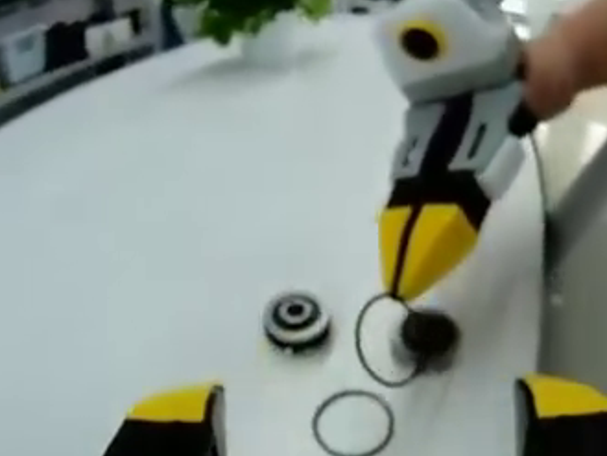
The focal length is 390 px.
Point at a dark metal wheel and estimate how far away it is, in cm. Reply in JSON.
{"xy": [428, 336], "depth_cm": 21.9}
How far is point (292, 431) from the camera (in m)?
0.188
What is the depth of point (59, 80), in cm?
179.3
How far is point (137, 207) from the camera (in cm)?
37.1
